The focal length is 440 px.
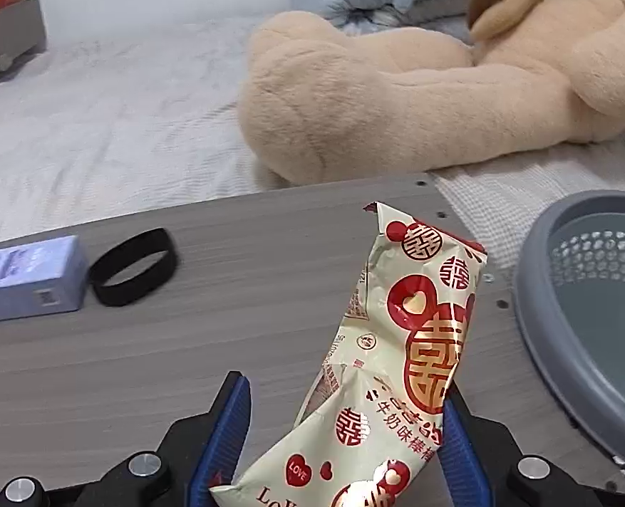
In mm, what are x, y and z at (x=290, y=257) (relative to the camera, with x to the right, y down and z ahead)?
(-15, 3, 297)

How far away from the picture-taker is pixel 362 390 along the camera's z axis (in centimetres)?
10.4

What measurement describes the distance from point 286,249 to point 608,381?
0.219 metres

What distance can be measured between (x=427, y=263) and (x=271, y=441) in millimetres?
126

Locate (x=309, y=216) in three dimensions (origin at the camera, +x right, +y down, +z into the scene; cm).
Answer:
(-0.2, -2.8, 33.2)

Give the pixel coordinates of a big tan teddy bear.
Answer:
(481,67)

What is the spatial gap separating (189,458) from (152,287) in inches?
8.25

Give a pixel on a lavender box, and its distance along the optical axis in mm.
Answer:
(1, 280), 242 mm

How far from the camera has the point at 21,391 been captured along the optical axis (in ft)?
0.698

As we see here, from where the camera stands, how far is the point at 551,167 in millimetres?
597

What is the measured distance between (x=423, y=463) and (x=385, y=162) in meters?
0.423

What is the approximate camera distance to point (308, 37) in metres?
0.651

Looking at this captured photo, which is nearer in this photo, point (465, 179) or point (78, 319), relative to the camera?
point (78, 319)

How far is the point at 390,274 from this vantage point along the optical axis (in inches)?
4.88

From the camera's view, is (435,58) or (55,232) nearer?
(55,232)

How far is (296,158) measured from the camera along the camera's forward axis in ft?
1.487

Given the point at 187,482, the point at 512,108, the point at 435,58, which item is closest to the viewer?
the point at 187,482

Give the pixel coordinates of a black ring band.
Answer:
[135, 266]

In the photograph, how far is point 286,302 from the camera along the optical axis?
266 mm

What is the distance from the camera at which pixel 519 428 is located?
7.53 inches
